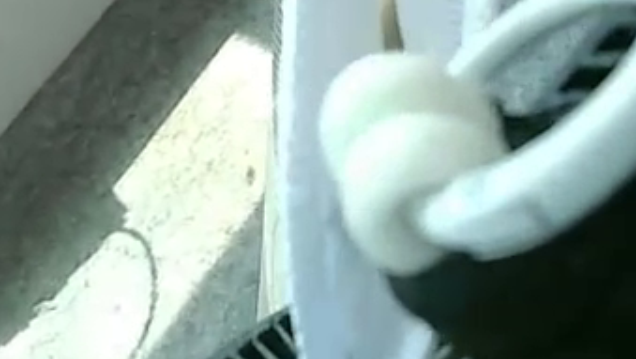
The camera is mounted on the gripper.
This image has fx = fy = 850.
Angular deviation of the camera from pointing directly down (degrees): 45
